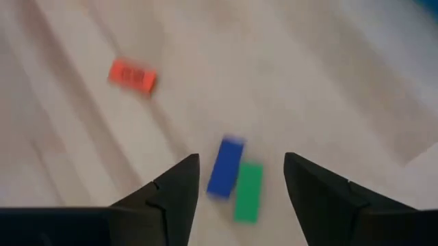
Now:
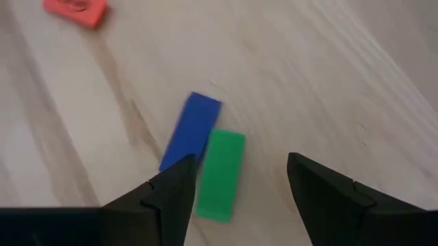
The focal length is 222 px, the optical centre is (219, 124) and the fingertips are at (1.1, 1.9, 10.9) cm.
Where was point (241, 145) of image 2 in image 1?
[261, 174]
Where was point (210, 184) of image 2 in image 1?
[241, 200]
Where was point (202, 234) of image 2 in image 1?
[235, 234]
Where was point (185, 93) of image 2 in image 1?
[220, 138]
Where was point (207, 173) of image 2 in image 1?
[238, 194]
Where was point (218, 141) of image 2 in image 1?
[244, 171]
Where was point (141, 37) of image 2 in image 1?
[183, 97]
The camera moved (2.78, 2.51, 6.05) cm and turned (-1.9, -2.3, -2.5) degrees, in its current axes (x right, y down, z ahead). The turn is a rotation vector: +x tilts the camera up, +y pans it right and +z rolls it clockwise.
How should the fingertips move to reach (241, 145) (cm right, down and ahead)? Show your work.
Same point in image 1: (261, 174)
Lens distortion: small
With the camera's turn undone = (261, 174) rotated by (1.9, 2.3, 2.5) degrees = (268, 169)
Parallax in x = 268 − 241 = 27 px
Pixels from centre = 268 − 219 = 49 px
Depth = (focal length × move right − pixels from centre × move ahead) / parallax = (222 × 2.78 − 49 × 6.05) / 27 = (617.16 − 296.45) / 27 = 320.71 / 27 = 11.9 cm
Right of the camera = (x − centre x) × depth / focal length = (241 − 219) × 11.9 / 222 = 1.2 cm
Down from the camera = (y − centre y) × depth / focal length = (145 − 124) × 11.9 / 222 = 1.1 cm
Offset = (right, down, depth) − fingertips = (1.2, 1.1, 11.9) − (1.1, 1.9, 10.9) = (0.1, -0.8, 1.0) cm
Would closing now pinch that exact spot? maybe
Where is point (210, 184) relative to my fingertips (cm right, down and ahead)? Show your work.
Same point in image 1: (241, 200)
Lens distortion: small
With the camera's turn undone = (241, 200) rotated by (1.9, 2.3, 2.5) degrees = (247, 193)
Parallax in x = 247 − 210 = 37 px
Pixels from centre = 247 − 219 = 28 px
Depth = (focal length × move right − pixels from centre × move ahead) / parallax = (222 × 2.78 − 28 × 6.05) / 37 = (617.16 − 169.4) / 37 = 447.76 / 37 = 12.1 cm
Right of the camera = (x − centre x) × depth / focal length = (210 − 219) × 12.1 / 222 = -0.5 cm
Down from the camera = (y − centre y) × depth / focal length = (184 − 124) × 12.1 / 222 = 3.3 cm
Offset = (right, down, depth) − fingertips = (-0.5, 3.3, 12.1) − (1.1, 1.9, 10.9) = (-1.6, 1.4, 1.2) cm
Would closing now pinch that exact spot? maybe
